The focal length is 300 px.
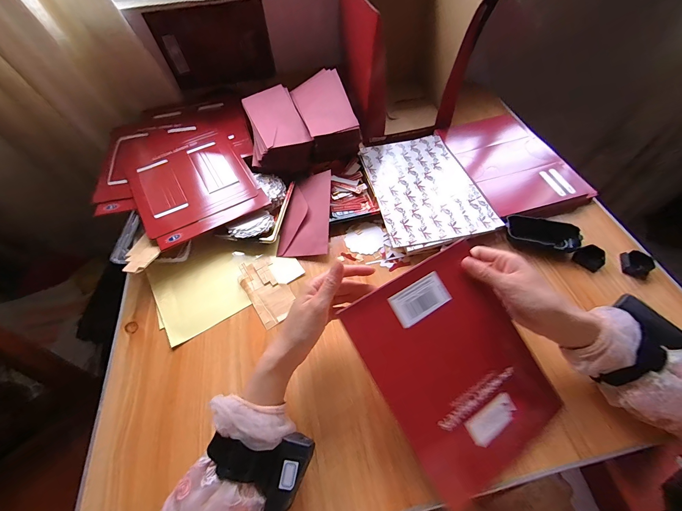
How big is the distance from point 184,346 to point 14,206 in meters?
0.805

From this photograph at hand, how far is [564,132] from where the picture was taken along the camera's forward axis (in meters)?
1.271

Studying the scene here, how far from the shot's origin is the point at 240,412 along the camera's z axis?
0.982 feet

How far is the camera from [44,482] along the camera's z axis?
74.1 cm

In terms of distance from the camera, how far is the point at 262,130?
1.874 feet

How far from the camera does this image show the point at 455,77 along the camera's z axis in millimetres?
578

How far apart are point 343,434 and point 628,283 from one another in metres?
0.483

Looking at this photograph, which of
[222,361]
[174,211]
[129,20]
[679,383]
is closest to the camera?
[679,383]

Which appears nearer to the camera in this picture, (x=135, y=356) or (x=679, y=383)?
(x=679, y=383)

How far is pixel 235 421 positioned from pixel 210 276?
269 mm

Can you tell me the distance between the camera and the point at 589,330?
0.328m

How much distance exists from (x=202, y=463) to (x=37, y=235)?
1009mm

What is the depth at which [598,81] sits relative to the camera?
1.021 metres

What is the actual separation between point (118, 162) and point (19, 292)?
0.750 metres

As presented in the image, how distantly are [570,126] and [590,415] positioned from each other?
1298 millimetres

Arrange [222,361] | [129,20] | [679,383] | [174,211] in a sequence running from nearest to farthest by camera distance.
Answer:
[679,383], [222,361], [174,211], [129,20]

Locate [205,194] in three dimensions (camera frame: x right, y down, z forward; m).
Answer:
(-0.250, -0.112, 0.552)

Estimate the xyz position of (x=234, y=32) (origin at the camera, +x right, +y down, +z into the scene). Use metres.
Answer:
(-0.233, -0.486, 0.654)

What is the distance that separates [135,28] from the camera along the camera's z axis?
1.945ft

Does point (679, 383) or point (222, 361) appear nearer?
point (679, 383)

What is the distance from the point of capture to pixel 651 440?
343 millimetres

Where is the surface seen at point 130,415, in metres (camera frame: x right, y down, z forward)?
(-0.272, 0.207, 0.388)

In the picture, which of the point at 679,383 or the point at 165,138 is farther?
the point at 165,138
